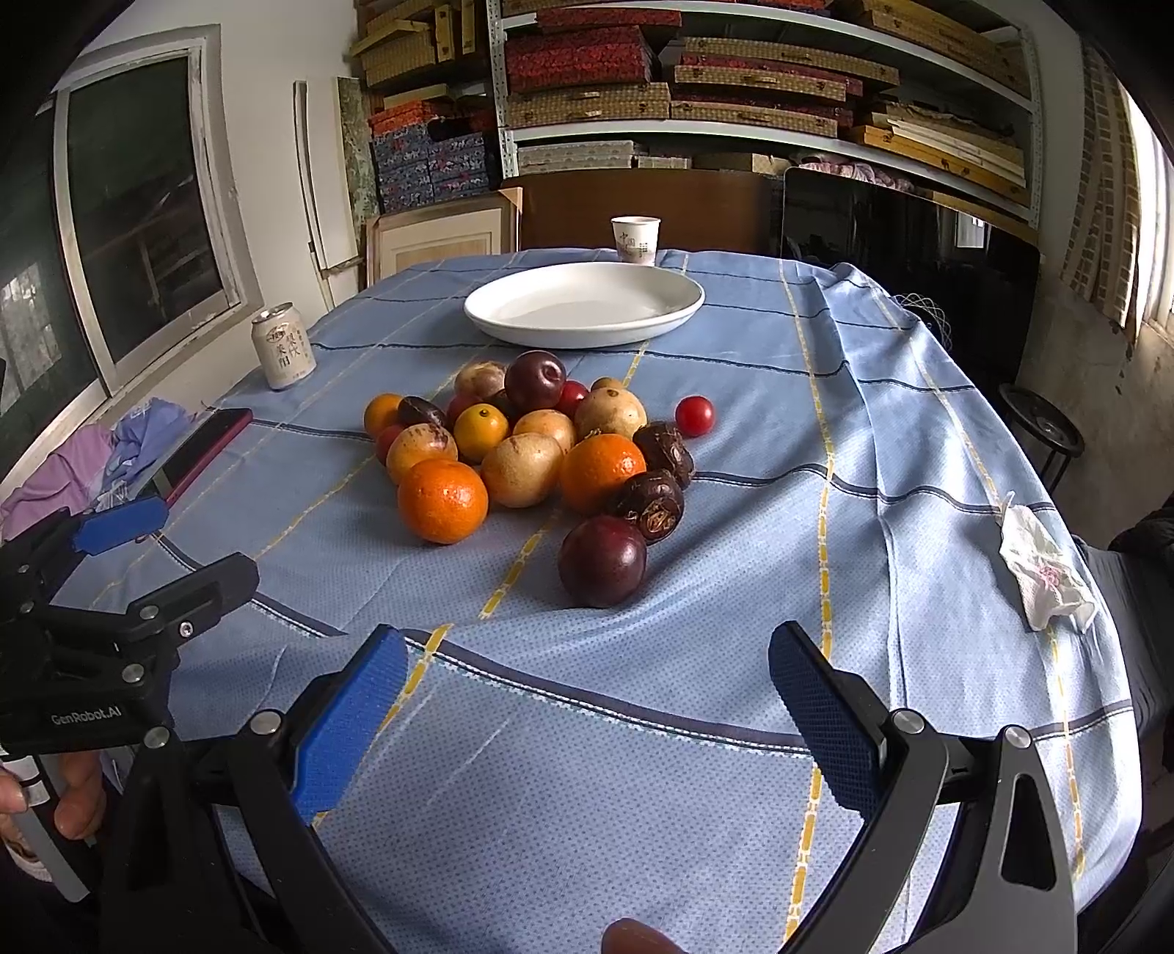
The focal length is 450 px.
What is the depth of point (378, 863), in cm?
10.4
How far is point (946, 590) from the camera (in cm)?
18.5
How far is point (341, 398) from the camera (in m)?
0.39
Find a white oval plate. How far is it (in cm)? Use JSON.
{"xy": [577, 306], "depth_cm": 49.6}
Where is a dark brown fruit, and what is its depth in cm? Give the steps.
Location: (605, 551)
Endpoints: (602, 515), (602, 607)
Size in pixels = 607 - 515 = 92 px
Real size ≈ 3.9 cm
Depth = focal length · real size / size in pixels = 450 · 3.9 / 92 = 19.1 cm
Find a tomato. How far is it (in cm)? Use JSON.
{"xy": [695, 412], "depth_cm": 28.8}
